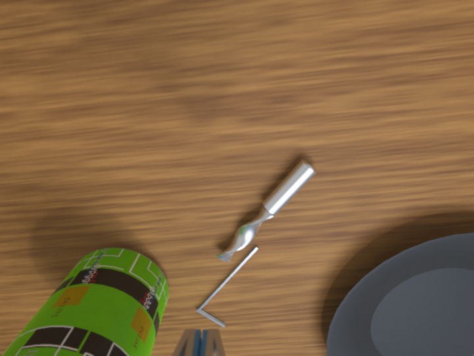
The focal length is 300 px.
Hey, is the hand aimed at the hex key to within about 5 cm? True or false?

false

What direction, left or right, puts the gripper in line with pixel (31, 134)?

left

gap between jaw tips and the can?

10.4 cm

How much left-right adjustment before the fingers are lined up with the drill bit?

right by 3.4 cm

